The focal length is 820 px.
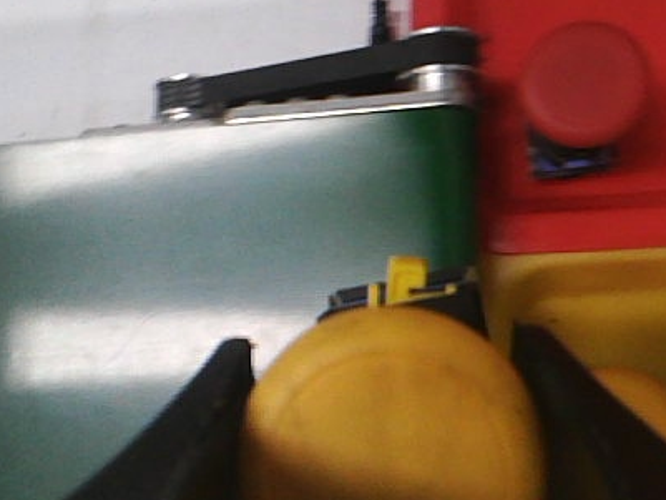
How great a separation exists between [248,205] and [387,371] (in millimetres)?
168

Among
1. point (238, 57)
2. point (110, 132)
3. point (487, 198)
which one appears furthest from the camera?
point (238, 57)

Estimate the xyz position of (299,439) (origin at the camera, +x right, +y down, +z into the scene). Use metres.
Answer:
(-0.004, 0.021, 0.093)

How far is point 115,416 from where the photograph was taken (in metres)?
0.257

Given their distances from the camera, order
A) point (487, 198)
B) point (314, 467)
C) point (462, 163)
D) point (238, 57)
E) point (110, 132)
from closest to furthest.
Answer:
point (314, 467) → point (462, 163) → point (110, 132) → point (487, 198) → point (238, 57)

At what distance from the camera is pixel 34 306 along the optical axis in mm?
266

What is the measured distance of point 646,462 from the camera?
0.258 feet

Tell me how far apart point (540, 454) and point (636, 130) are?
238 millimetres

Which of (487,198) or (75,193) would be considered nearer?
(75,193)

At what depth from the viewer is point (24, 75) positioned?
36.0 centimetres

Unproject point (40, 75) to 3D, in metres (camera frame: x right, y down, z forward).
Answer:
(-0.127, -0.076, 0.359)

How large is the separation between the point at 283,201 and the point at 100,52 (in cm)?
15.0

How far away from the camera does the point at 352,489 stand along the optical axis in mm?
91

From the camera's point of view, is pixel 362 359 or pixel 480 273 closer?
pixel 362 359

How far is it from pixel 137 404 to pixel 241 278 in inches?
1.91

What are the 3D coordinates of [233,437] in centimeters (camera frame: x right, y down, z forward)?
(-1.1, 2.1, 9.4)

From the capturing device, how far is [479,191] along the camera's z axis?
25.2 centimetres

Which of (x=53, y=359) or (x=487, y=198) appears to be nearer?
(x=53, y=359)

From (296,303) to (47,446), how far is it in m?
0.087

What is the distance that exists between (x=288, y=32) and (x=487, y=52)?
0.277ft

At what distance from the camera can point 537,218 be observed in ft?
0.905

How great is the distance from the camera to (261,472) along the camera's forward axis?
0.306 feet

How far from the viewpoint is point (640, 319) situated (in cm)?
29.6
